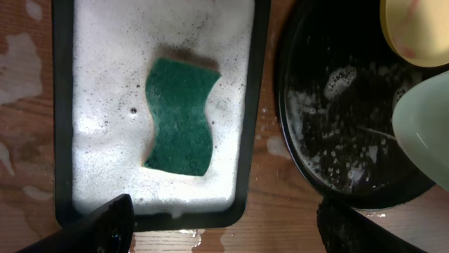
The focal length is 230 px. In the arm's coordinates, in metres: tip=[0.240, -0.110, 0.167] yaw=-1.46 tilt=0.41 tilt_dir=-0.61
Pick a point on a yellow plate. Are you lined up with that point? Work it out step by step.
Yellow plate: pixel (414, 18)
Going straight down, the gripper lands at: (184, 137)
Gap right in the image ≈ 0.302 m
Gap up in the image ≈ 0.148 m
Image right, in the arm's axes = (cos(yaw), sin(yaw)) = (cos(-1.46), sin(-1.46)) = (0.111, -0.994)
Image up, in the arm's axes = (-sin(yaw), cos(yaw)) = (0.994, 0.111)
Move = gap right · image right + gap up · image up = 0.302 · (0.111, -0.994) + 0.148 · (0.994, 0.111) = (0.181, -0.284) m
Target = tip + move = (0.240, -0.110) + (0.181, -0.284) = (0.421, -0.394) m
Distance to move = √(0.181² + (-0.284)²) = 0.337 m
Lined up (within 0.02 m)? 0.337 ≥ 0.02, so no
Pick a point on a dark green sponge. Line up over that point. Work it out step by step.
Dark green sponge: pixel (179, 81)
Going straight down, the gripper lands at: (184, 137)
Gap right in the image ≈ -0.004 m
Gap up in the image ≈ 0.058 m
Image right, in the arm's axes = (cos(yaw), sin(yaw)) = (cos(-1.46), sin(-1.46)) = (0.111, -0.994)
Image up, in the arm's axes = (-sin(yaw), cos(yaw)) = (0.994, 0.111)
Move = gap right · image right + gap up · image up = -0.004 · (0.111, -0.994) + 0.058 · (0.994, 0.111) = (0.057, 0.010) m
Target = tip + move = (0.240, -0.110) + (0.057, 0.010) = (0.297, -0.100) m
Distance to move = √(0.057² + 0.010²) = 0.058 m
Lined up before the move (within 0.02 m)? 0.058 ≥ 0.02, so no
